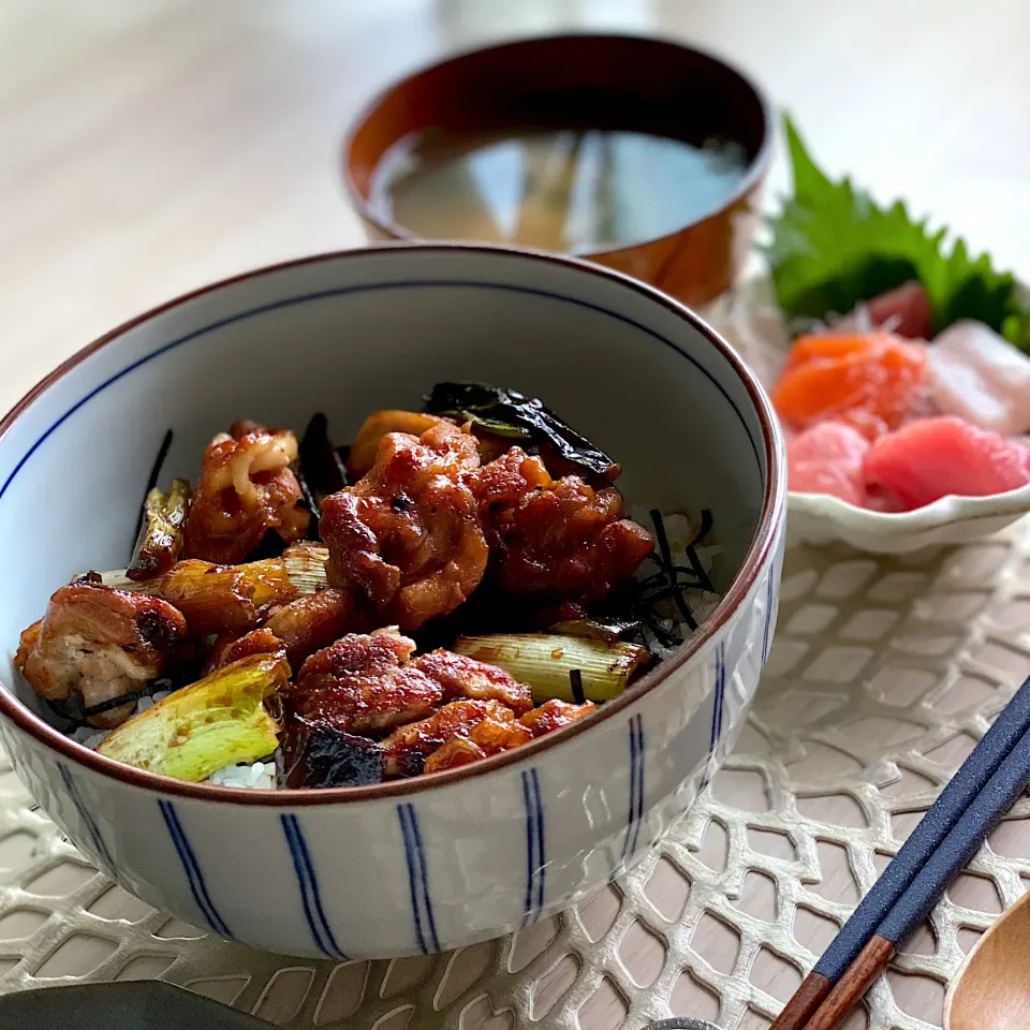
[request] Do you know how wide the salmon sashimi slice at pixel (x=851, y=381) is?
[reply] 1.0 in
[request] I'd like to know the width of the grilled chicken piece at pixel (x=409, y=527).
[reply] 1.5 in
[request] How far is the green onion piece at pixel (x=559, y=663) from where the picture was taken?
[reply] 13.2 in
